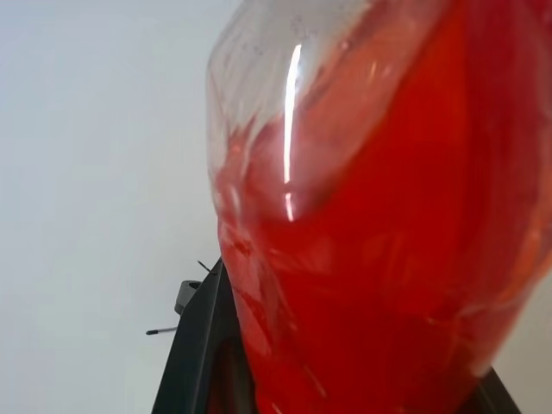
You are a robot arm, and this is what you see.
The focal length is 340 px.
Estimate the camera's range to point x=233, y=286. Roughly 0.066 m.
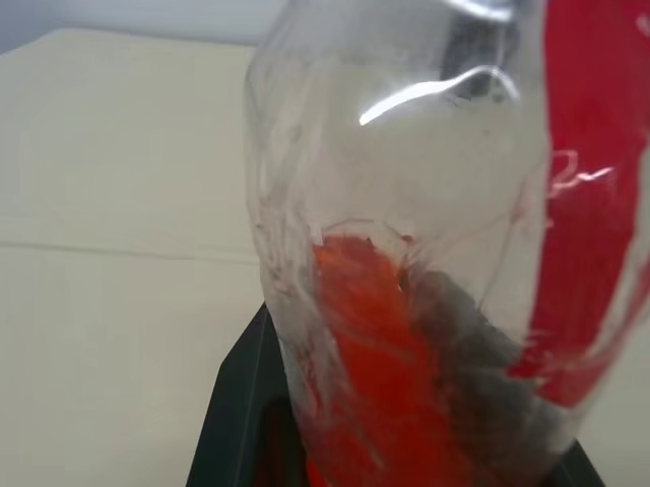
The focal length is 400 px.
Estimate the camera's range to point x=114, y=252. Roughly 0.203 m.
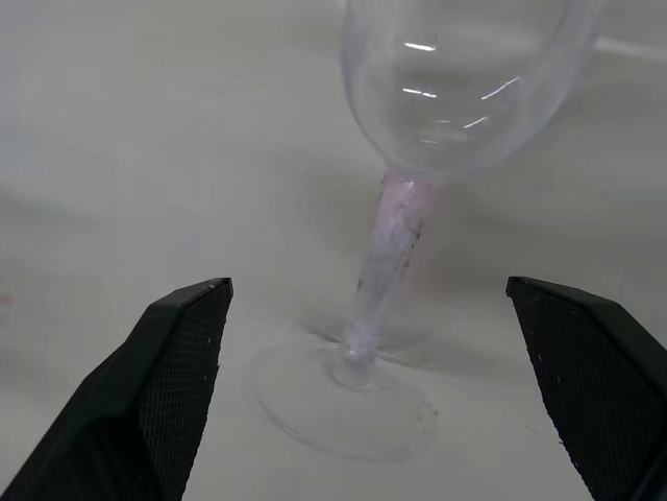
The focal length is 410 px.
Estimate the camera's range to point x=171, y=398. Roughly 0.068 m.
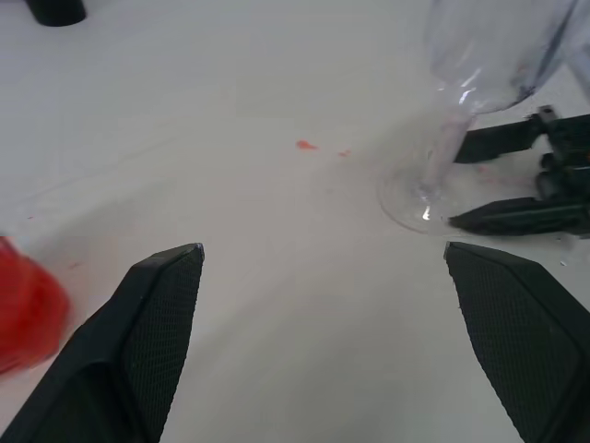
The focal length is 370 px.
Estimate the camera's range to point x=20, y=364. Roughly 0.189 m.
